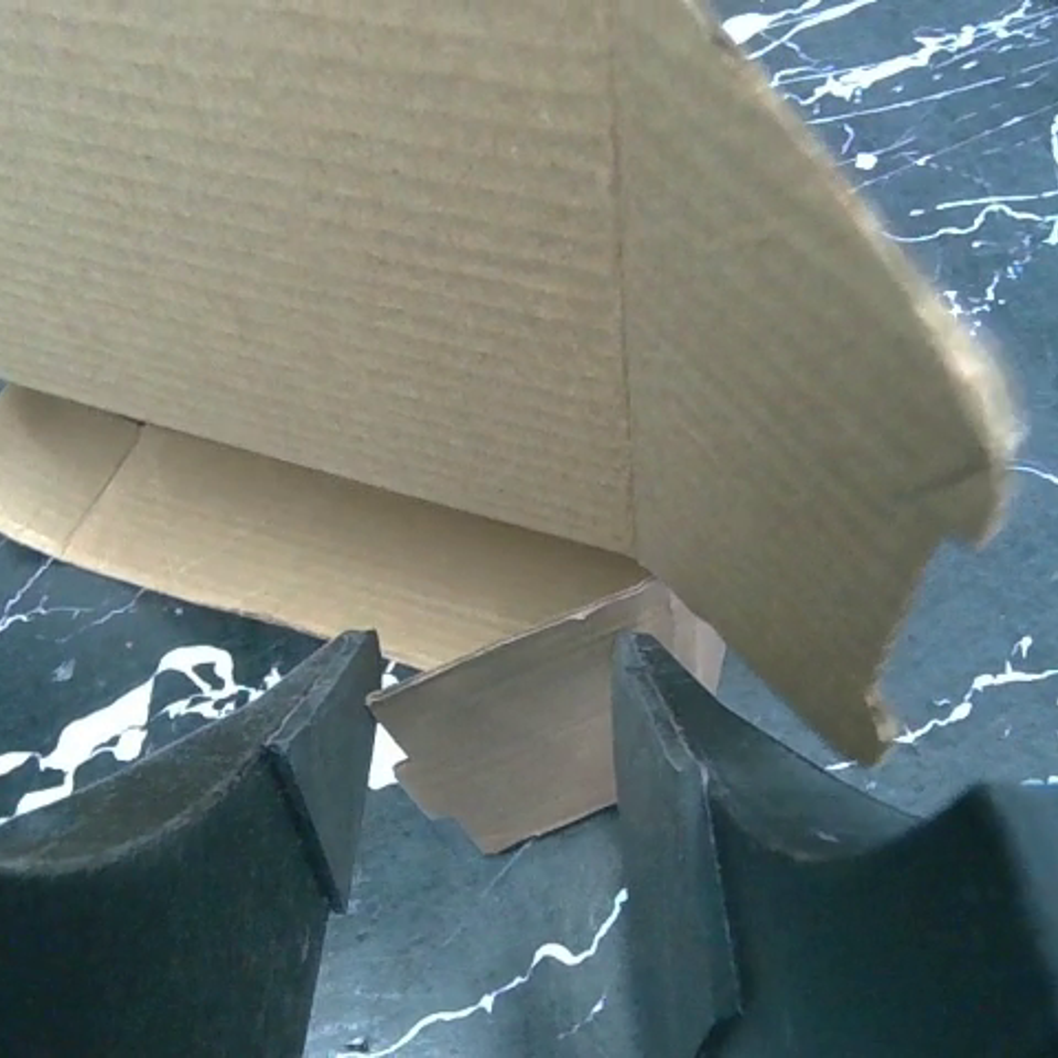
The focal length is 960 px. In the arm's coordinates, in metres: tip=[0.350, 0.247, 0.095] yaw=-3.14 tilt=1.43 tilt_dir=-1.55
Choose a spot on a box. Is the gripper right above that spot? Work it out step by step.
Box: pixel (424, 351)
Going straight down, the gripper lands at: (490, 656)
Offset right in the image ≈ -0.001 m
Offset up in the image ≈ 0.019 m
Image right, in the arm's axes = (cos(yaw), sin(yaw)) = (cos(-3.14), sin(-3.14)) = (-1.000, -0.002)
Image up, in the arm's axes = (-sin(yaw), cos(yaw)) = (0.002, -1.000)
Move = offset right × image right + offset up × image up = -0.001 × (-1.000, -0.002) + 0.019 × (0.002, -1.000) = (0.001, -0.019) m
Goal = tip + move = (0.350, 0.247) + (0.001, -0.019) = (0.351, 0.228) m
Length of the move = √(0.001² + (-0.019)²) = 0.019 m
Lined up (within 0.02 m)? 0.019 < 0.02, so yes
